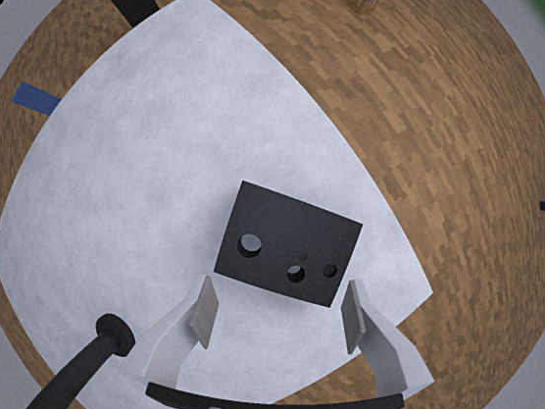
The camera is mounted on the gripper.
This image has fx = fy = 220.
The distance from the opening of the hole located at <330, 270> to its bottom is 0.012 metres.
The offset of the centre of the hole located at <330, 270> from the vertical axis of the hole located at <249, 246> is 0.107 metres.
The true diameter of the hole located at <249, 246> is 0.030 metres.
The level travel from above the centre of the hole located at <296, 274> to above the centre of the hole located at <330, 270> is 0.044 metres.
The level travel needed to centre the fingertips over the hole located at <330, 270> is 0.081 metres.
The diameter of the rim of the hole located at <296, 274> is 0.023 metres.
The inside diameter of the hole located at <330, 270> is 0.019 metres.
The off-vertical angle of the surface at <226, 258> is 90°.
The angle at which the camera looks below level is 89°.
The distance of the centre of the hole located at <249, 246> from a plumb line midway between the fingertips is 0.031 metres.
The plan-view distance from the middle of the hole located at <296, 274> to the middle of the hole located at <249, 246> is 0.068 metres.
